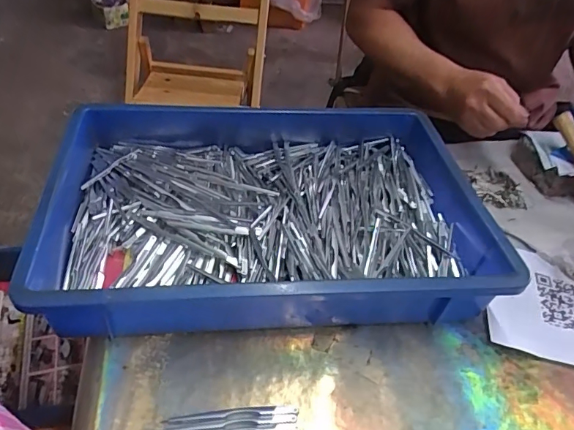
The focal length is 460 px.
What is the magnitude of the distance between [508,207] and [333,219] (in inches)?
9.94

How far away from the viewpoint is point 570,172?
0.600 metres

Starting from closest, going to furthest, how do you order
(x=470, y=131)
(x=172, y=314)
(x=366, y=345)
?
(x=172, y=314) → (x=366, y=345) → (x=470, y=131)

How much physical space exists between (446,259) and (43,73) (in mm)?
1591

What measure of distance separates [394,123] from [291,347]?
0.324m

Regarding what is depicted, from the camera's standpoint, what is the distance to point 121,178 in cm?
50.9

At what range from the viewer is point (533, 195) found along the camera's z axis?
62.0 cm

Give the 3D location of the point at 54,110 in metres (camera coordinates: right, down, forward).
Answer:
(-0.734, -0.331, 1.400)

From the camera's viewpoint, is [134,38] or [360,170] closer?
[360,170]

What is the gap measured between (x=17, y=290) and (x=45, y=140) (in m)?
1.160

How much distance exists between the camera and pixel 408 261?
48.1 cm

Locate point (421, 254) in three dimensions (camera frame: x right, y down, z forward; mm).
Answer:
(138, 42, 481)

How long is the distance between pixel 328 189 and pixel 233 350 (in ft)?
0.713

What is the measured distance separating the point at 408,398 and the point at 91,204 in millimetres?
369

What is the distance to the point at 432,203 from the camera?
0.546 metres

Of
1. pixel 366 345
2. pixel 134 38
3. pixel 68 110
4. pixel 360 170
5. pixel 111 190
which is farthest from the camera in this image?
pixel 68 110

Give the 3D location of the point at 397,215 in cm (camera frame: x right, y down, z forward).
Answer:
(12.0, 0.1, 50.6)

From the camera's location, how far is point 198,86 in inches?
49.53

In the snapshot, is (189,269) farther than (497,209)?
No

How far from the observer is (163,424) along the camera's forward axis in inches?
13.93

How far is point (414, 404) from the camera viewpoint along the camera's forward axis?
0.389 meters

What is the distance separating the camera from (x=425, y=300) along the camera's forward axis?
41.3 centimetres

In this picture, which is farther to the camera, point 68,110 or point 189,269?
point 68,110
